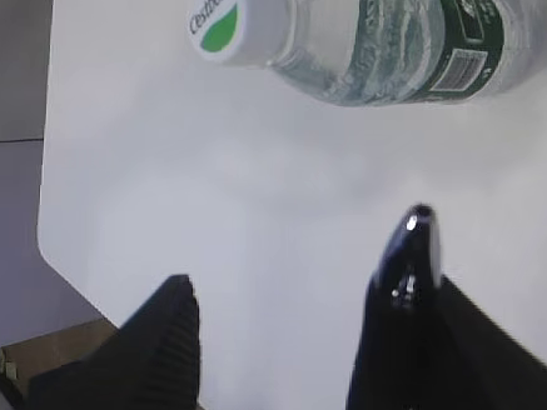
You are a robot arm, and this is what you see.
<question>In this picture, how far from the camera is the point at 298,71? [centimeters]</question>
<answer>21.2 centimeters</answer>
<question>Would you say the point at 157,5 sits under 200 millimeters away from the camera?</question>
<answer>nope</answer>
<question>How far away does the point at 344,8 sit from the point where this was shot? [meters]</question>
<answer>0.207 meters</answer>
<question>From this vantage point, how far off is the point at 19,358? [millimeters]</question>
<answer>3218 millimeters</answer>
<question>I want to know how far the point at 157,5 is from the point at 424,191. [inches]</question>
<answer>12.0 inches</answer>
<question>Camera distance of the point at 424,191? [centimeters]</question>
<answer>35.3 centimeters</answer>
